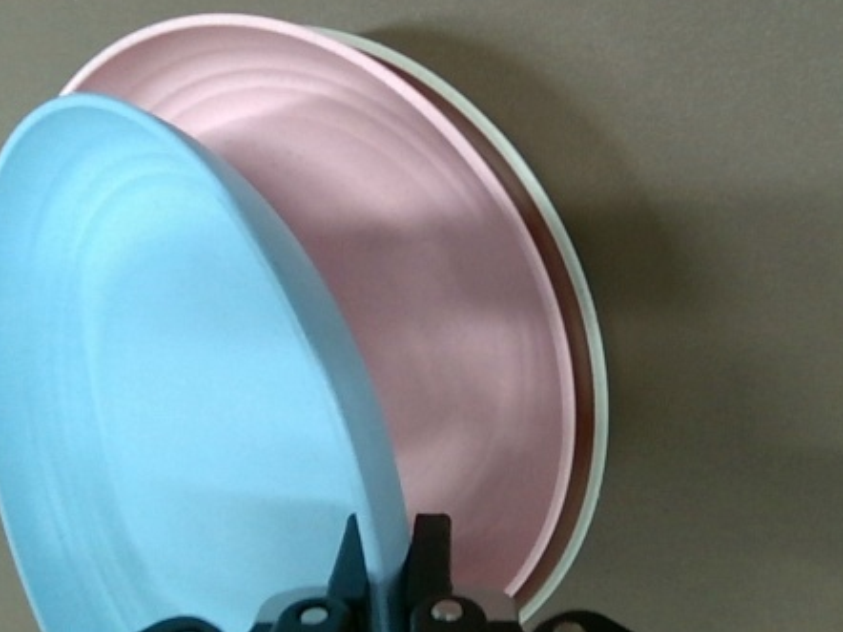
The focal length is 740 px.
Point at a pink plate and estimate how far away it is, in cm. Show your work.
Location: (431, 235)
Edges: (206, 15), (592, 501)
Span in the image = √((592 − 206)² + (501 − 15)²) = 621 px
Real span ≈ 16.3 cm
Distance from the camera = focal length × real span ÷ span in the image = 740 × 16.3 ÷ 621 = 19.4 cm
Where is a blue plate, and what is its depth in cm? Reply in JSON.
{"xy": [185, 438], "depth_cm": 21.0}
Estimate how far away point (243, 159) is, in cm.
22.2
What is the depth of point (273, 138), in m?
0.216
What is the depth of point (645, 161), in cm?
18.4
